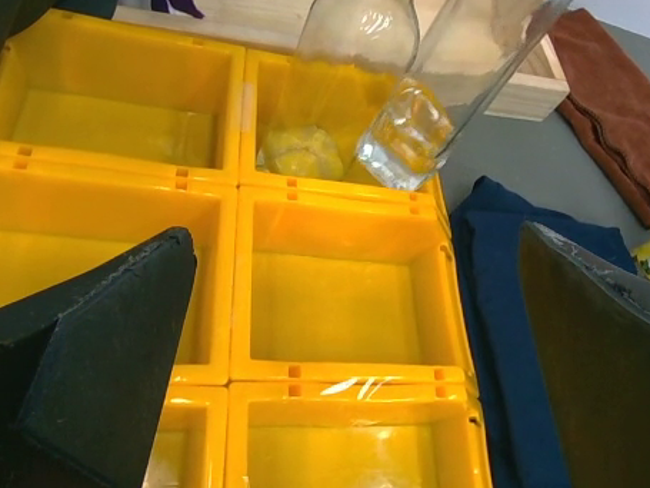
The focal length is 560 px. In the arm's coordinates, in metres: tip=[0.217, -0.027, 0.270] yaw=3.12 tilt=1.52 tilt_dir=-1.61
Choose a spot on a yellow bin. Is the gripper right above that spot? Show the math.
Yellow bin: pixel (309, 444)
Where the gripper would land: (234, 399)
Error right in the image ≈ 0.063 m
Error up in the image ≈ -0.004 m
Image right, in the arm's axes = (cos(yaw), sin(yaw)) = (cos(3.12), sin(3.12)) = (-1.000, 0.022)
Image up, in the arm's axes = (-sin(yaw), cos(yaw)) = (-0.022, -1.000)
Move = error right × image right + error up × image up = 0.063 × (-1.000, 0.022) + (-0.004) × (-0.022, -1.000) = (-0.063, 0.005) m
Target = tip + move = (0.217, -0.027) + (-0.063, 0.005) = (0.154, -0.022) m
Distance to move = √((-0.063)² + 0.005²) = 0.063 m
Lined up (within 0.02 m)? 0.063 ≥ 0.02, so no
